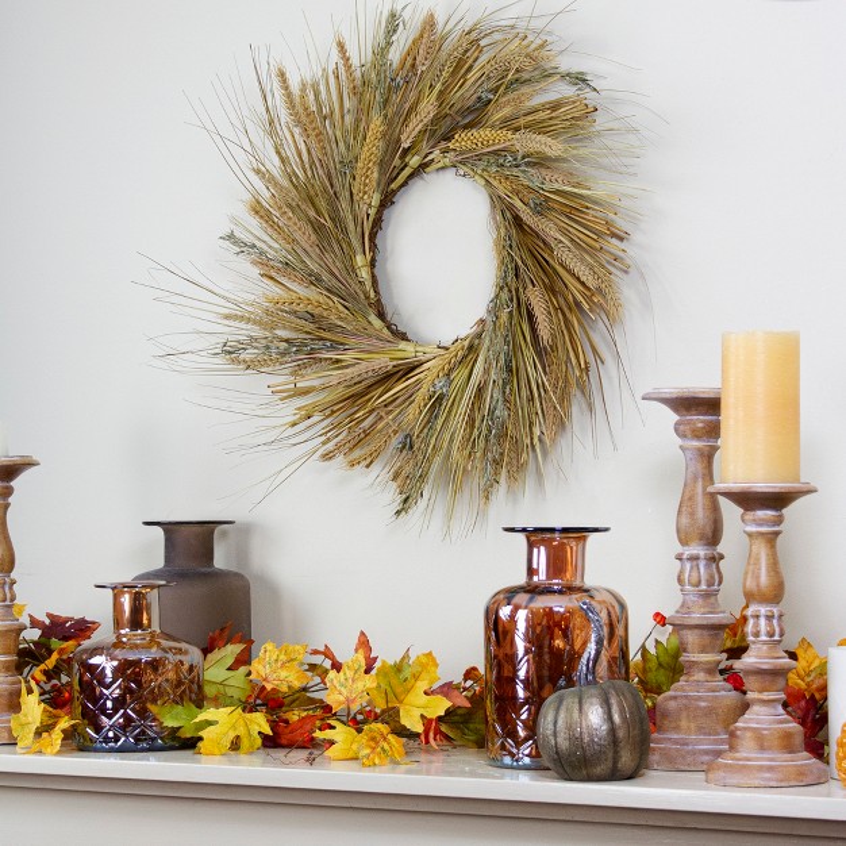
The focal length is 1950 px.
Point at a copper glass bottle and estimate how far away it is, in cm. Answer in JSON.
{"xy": [542, 641], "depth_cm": 181.7}
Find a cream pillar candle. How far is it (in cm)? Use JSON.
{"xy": [760, 407], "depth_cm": 174.7}
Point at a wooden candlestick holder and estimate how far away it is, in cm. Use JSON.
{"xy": [700, 591], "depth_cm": 184.9}
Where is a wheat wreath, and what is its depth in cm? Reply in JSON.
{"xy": [338, 223], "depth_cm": 214.7}
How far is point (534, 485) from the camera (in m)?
2.07
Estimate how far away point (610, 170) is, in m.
2.06
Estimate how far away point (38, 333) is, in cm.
238.7
